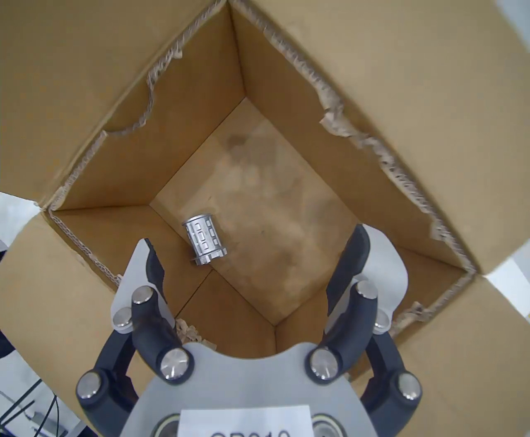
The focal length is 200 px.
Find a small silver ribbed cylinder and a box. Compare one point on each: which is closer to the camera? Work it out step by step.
Small silver ribbed cylinder: pixel (204, 240), depth ~ 28.5 cm
Box: pixel (290, 61), depth ~ 14.4 cm
Compare the depths: 14.4 < 28.5
Closer to the camera: box
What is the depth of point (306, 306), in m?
0.31
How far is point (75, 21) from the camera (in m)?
0.12
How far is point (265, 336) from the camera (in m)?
0.30
